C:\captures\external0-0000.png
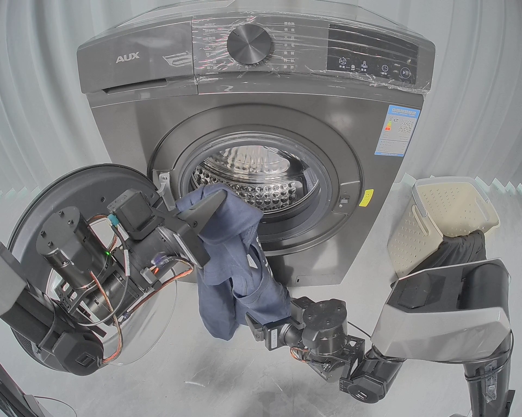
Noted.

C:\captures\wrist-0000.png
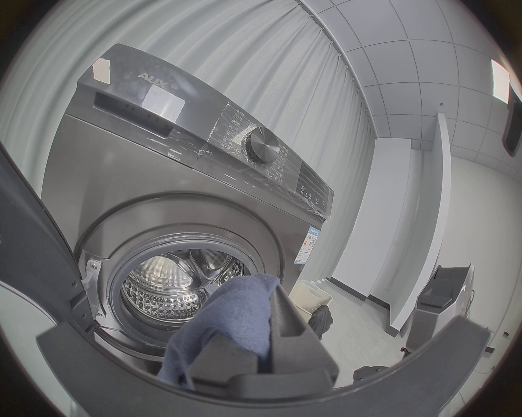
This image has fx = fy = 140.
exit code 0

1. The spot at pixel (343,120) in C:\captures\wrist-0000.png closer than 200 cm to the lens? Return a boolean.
true
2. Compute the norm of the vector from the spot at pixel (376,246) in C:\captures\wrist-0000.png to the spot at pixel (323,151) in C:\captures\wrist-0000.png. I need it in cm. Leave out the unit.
173.0
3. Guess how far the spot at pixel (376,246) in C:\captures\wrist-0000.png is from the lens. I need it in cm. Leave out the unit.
176.9
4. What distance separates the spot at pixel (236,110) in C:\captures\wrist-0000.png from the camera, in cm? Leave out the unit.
19.3
